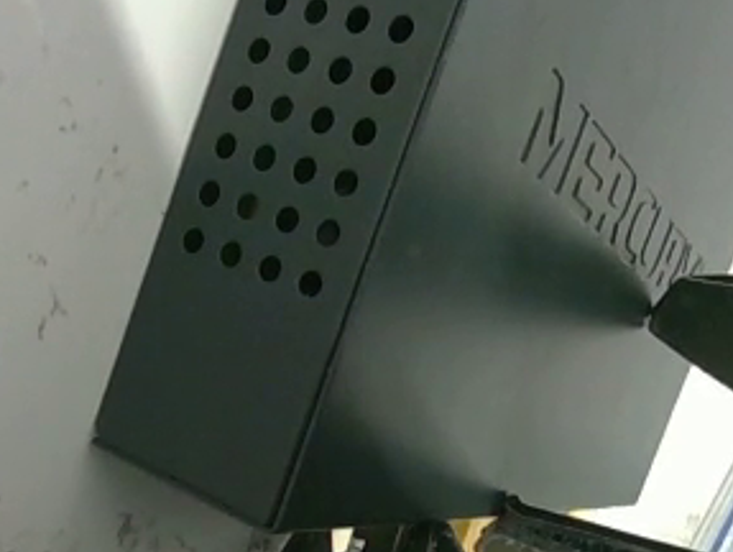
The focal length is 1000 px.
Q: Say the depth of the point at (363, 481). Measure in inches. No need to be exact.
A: 4 in
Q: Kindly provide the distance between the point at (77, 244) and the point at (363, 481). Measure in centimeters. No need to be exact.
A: 4 cm
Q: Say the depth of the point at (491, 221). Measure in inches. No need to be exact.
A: 5 in
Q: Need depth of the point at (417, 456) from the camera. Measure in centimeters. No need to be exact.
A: 12 cm
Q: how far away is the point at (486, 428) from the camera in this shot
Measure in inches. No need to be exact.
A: 5 in
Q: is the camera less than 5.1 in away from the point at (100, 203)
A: yes
